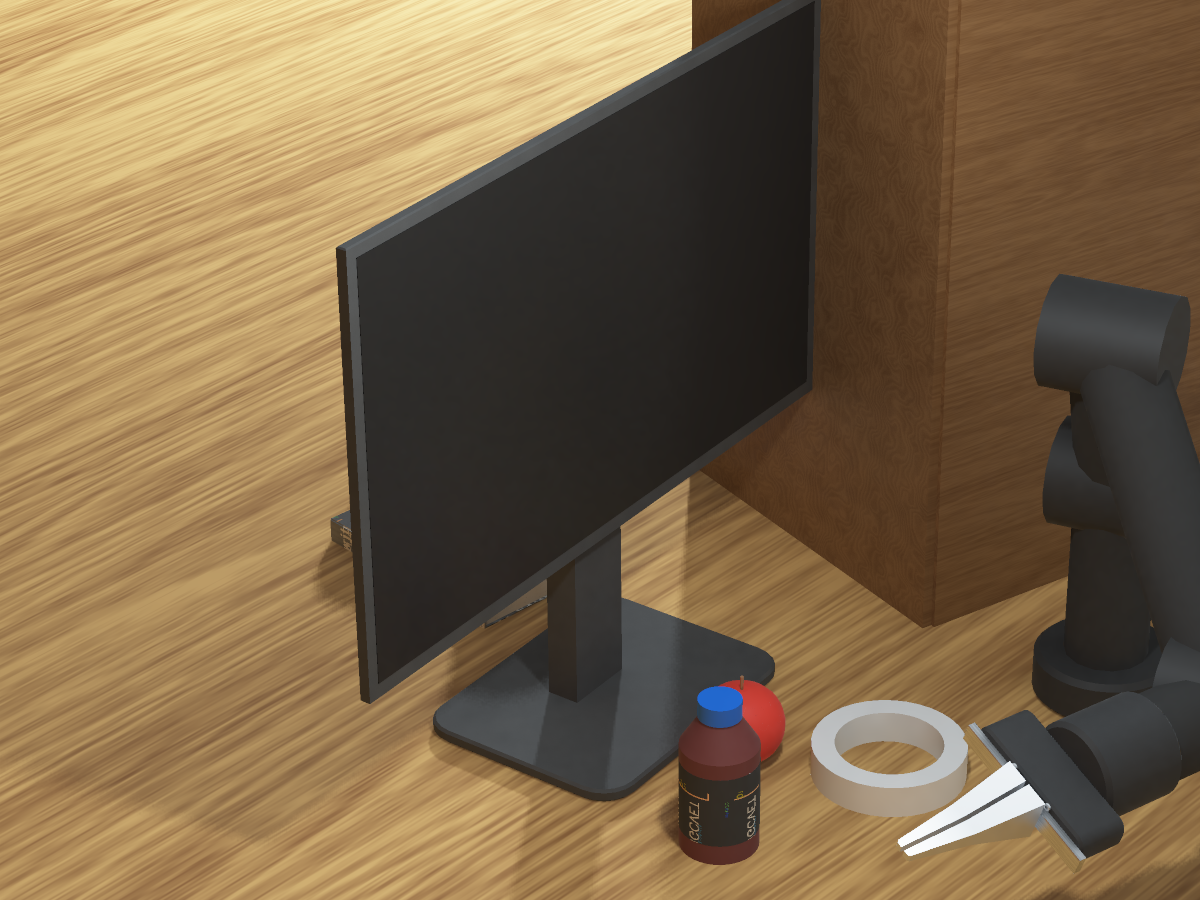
the monitor at <579, 394> depth (from camera)	2.26 metres
Euclidean distance the monitor at <579, 394> to the bottle at <719, 781>	0.28 metres
viewer distance to pixel <690, 202>	2.30 metres
Euclidean distance pixel <512, 242> to pixel <565, 494>	0.22 metres
pixel <512, 242> z distance from camera	2.14 metres
